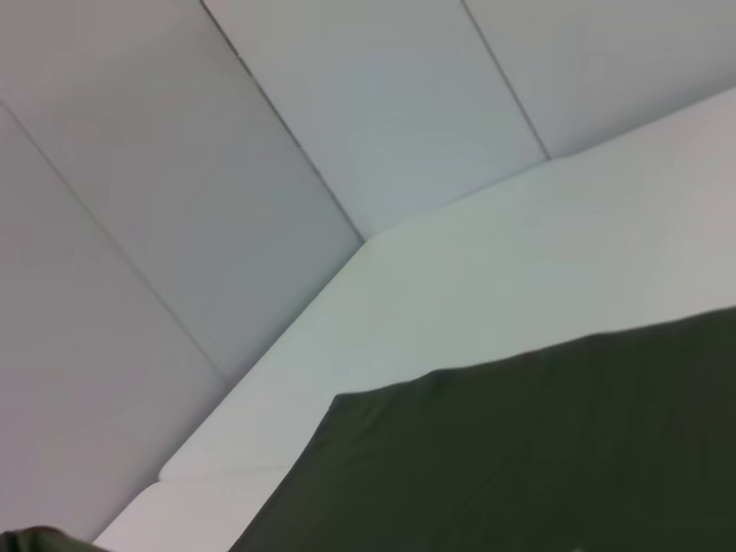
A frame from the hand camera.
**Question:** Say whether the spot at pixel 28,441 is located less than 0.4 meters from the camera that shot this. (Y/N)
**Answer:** N

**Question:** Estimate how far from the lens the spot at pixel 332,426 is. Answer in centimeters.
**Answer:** 71.7 centimeters

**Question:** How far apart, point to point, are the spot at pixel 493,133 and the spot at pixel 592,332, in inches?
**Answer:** 21.5 inches

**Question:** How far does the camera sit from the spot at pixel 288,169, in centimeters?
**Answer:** 120.3 centimeters

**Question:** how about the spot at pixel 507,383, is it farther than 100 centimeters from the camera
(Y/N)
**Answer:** N

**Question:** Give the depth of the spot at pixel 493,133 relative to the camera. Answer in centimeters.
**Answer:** 104.8 centimeters

